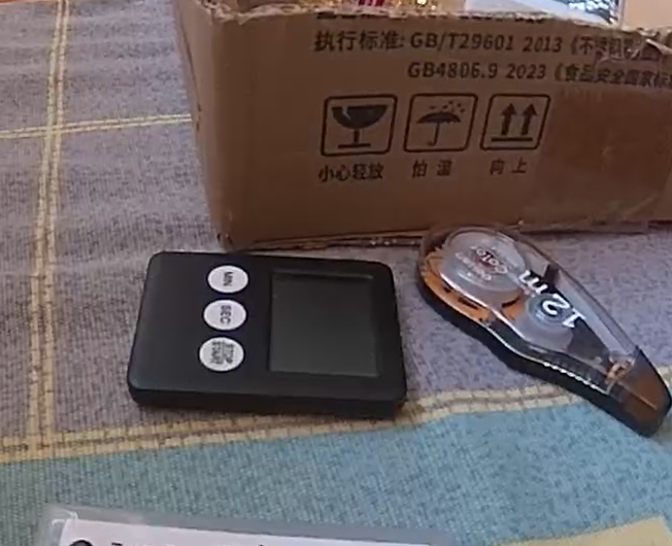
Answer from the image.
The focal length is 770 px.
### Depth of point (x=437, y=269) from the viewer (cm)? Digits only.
22

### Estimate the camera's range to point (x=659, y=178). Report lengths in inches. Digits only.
10

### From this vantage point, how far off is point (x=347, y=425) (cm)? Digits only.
19

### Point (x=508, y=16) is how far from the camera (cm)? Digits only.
20

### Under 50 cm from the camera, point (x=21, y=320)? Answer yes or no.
yes

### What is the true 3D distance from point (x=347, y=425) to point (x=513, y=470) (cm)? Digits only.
4

